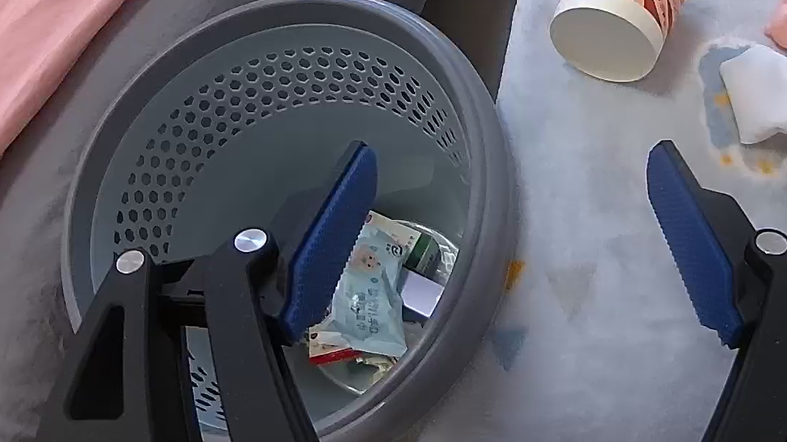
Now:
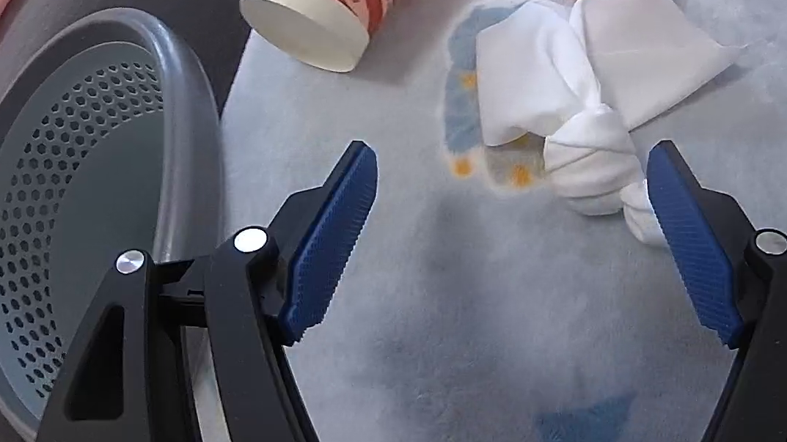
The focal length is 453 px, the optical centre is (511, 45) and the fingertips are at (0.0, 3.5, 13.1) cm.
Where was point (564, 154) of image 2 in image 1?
out of view
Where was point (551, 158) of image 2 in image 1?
out of view
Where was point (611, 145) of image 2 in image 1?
out of view
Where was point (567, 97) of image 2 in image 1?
out of view
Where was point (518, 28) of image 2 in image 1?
[759, 62]
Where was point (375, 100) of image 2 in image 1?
[653, 108]
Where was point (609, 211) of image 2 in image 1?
out of view
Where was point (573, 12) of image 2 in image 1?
out of view
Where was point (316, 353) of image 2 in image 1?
[622, 309]
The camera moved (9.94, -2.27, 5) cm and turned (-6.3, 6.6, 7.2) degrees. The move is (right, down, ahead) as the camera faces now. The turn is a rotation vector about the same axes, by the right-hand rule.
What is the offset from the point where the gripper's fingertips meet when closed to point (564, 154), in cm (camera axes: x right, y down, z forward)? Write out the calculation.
Same point in image 1: out of view, so can't triangulate
Estimated depth ≈ 12.7 cm
Right of the camera = (x - centre x) · depth / focal length = (564 - 511) · 12.7 / 453 = 1.5 cm
Down from the camera = (y - centre y) · depth / focal length = (154 - 45) · 12.7 / 453 = 3.1 cm
From the fingertips = (right, down, depth) - fingertips = (1.5, 3.1, 12.7) - (0.0, 3.5, 13.1) = (1.5, -0.4, -0.4) cm
Between the fingers? yes
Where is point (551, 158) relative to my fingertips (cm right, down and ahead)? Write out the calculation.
Same point in image 1: out of view, so can't triangulate
Estimated depth ≈ 13.0 cm
Right of the camera = (x - centre x) · depth / focal length = (551 - 511) · 13.0 / 453 = 1.1 cm
Down from the camera = (y - centre y) · depth / focal length = (158 - 45) · 13.0 / 453 = 3.2 cm
From the fingertips = (right, down, depth) - fingertips = (1.1, 3.2, 13.0) - (0.0, 3.5, 13.1) = (1.1, -0.3, -0.1) cm
Between the fingers? yes
